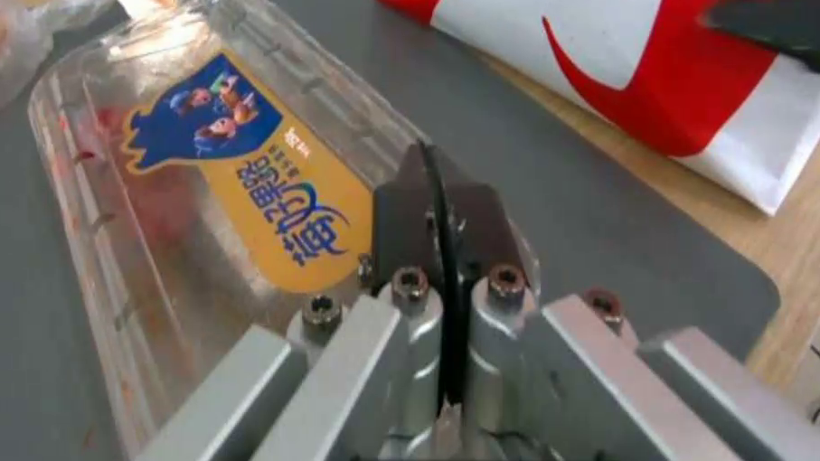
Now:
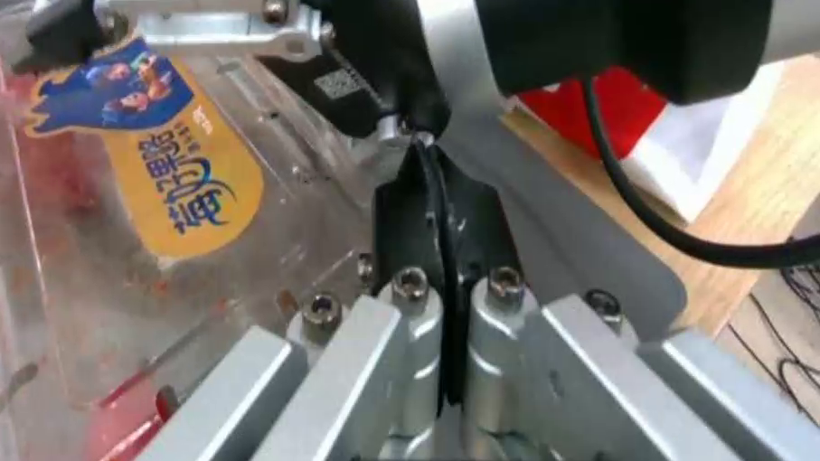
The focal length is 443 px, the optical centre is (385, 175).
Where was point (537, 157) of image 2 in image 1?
[604, 156]
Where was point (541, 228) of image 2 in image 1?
[618, 230]
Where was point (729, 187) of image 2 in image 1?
[806, 176]
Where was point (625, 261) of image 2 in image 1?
[708, 260]
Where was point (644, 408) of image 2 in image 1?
on the gripper
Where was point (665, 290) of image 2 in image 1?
[753, 289]
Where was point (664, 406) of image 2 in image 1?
on the gripper
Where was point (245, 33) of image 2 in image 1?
moved
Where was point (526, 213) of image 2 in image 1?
[602, 216]
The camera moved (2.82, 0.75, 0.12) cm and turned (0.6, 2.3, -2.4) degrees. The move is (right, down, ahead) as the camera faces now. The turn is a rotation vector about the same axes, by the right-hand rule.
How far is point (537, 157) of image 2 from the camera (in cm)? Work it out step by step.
In image 1: (604, 156)
Lens distortion: small
With the camera's turn undone = (604, 156) rotated by (-0.6, -2.3, 2.4) degrees = (583, 170)
Disparity in x = 583 − 537 = 46 px
Pixels from centre = 583 − 385 = 198 px
Depth = (focal length × move right − pixels from centre × move ahead) ÷ disparity = (443 × 2.82 − 198 × 0.12) ÷ 46 = (1249.26 − 23.76) ÷ 46 = 1225.5 ÷ 46 = 26.6 cm
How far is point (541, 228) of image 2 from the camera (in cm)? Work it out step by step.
In image 1: (618, 230)
Lens distortion: small, but non-square pixels can throw off triangulation
Estimated depth ≈ 22.0 cm
